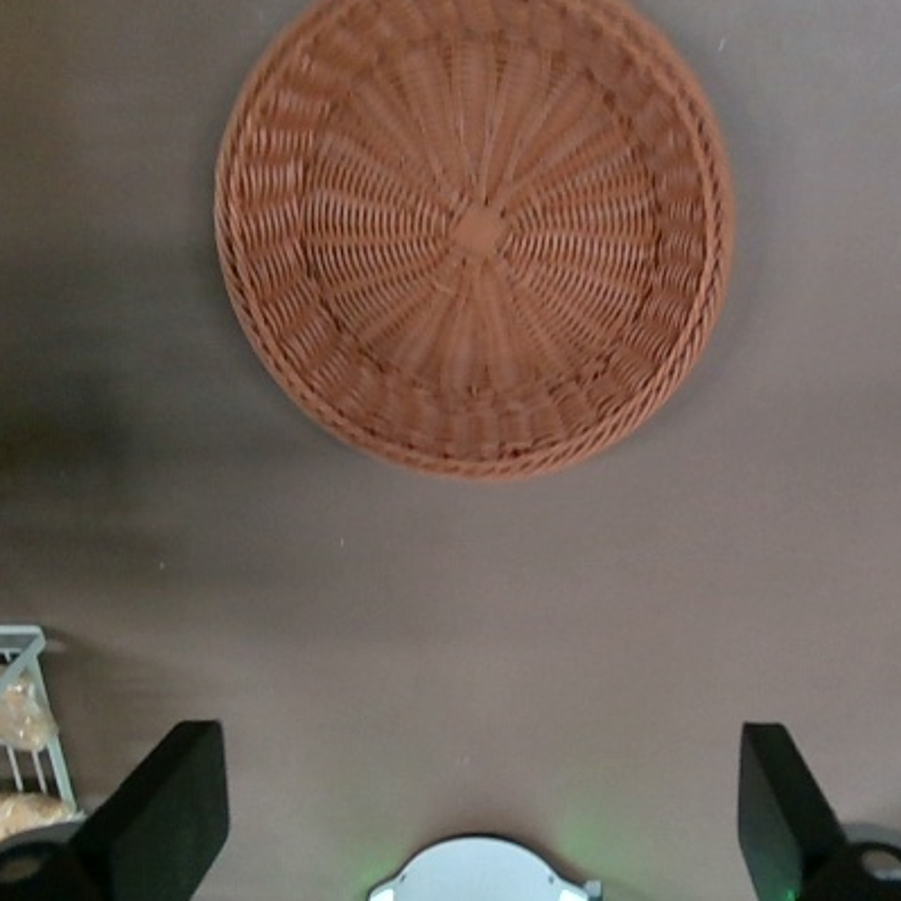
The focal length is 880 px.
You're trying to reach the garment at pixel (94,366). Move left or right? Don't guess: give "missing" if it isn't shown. missing
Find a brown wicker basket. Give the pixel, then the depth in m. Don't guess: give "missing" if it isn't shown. (475,211), 0.53 m
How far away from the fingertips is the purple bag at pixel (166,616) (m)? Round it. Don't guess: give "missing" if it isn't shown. missing
